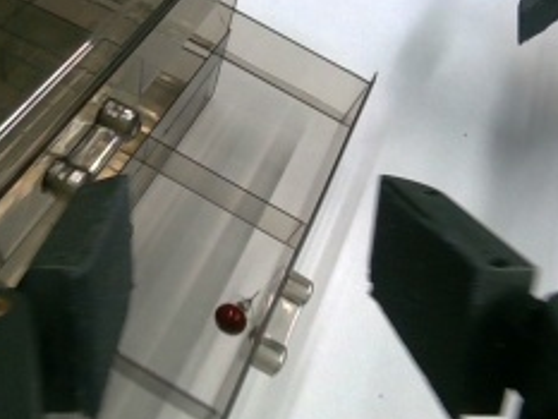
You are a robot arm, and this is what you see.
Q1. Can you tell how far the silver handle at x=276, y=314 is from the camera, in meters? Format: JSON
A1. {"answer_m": 0.175}

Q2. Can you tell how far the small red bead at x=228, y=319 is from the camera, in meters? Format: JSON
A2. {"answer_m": 0.174}

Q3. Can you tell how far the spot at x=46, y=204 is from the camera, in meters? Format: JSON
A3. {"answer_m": 0.133}

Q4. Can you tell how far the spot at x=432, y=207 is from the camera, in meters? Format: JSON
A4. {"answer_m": 0.092}

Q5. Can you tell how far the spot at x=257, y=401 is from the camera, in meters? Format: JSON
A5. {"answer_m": 0.208}

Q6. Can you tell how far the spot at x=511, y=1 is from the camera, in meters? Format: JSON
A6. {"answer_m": 0.405}

